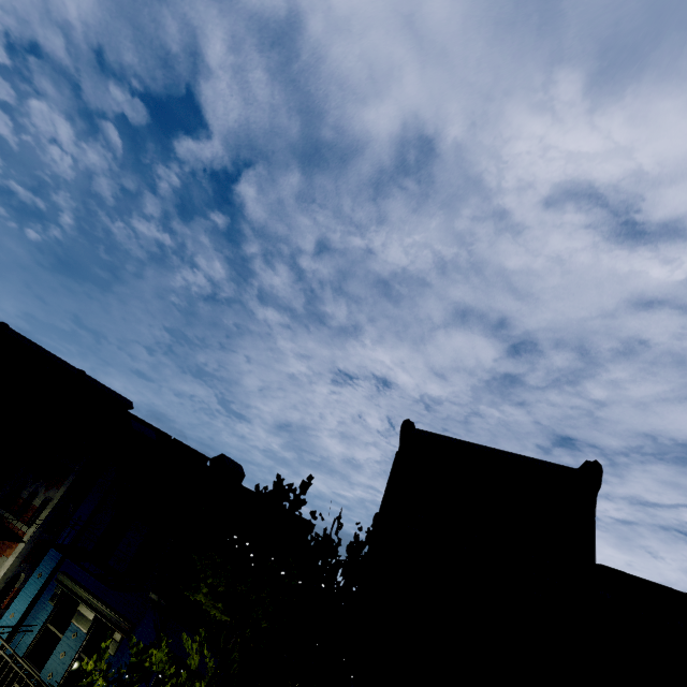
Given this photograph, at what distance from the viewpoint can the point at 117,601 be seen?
35.0ft

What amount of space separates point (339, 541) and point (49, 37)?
406ft

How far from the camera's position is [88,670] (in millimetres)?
6398

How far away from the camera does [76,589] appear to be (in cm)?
1102

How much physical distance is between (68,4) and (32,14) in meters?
7.69

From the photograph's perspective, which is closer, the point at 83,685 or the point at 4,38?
the point at 83,685

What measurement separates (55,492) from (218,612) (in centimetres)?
1217

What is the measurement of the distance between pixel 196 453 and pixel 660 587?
19760 mm

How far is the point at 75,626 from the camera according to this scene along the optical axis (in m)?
10.6

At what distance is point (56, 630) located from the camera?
1074cm

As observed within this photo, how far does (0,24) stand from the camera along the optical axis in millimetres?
73625

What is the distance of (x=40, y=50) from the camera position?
261 feet

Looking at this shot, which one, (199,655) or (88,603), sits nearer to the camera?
(199,655)

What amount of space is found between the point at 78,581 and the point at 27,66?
389ft

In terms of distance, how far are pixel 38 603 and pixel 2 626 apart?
1211 millimetres

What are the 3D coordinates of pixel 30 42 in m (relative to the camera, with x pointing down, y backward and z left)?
(-68.26, -77.88, 70.94)

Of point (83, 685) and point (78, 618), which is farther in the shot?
point (78, 618)

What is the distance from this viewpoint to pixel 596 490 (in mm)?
8805

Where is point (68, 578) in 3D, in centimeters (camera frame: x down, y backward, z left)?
(769, -1126, 902)

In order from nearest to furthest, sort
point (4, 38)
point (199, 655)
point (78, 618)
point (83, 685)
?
point (83, 685), point (199, 655), point (78, 618), point (4, 38)

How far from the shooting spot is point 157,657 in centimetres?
682

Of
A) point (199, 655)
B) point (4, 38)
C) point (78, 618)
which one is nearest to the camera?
point (199, 655)

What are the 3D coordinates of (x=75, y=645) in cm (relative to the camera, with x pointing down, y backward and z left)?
(901, -1024, 799)
